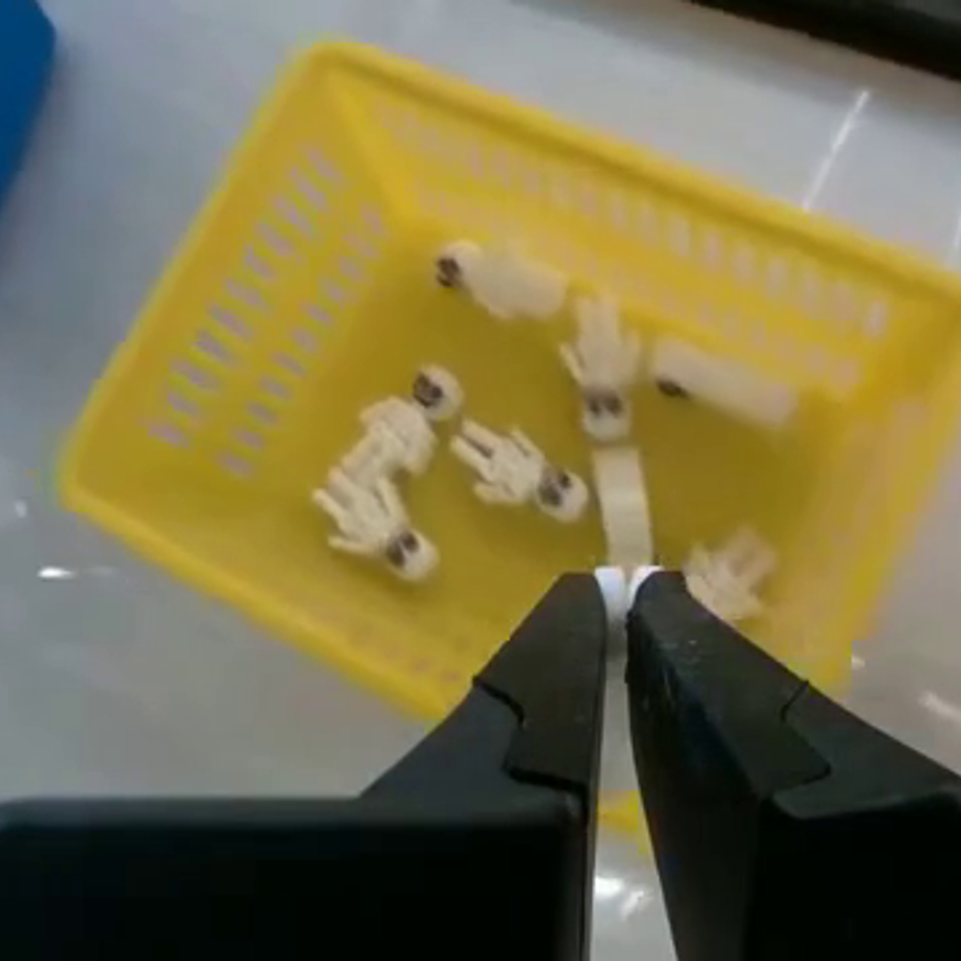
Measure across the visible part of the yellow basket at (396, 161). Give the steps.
Real size: about 15.1 cm
Edges: (178, 262), (882, 583)
Size in pixels = sqrt((882 - 178)^2 + (583 - 262)^2) = 774 px
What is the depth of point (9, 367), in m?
0.248
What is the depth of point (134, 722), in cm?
22.1
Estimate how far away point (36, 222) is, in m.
0.257
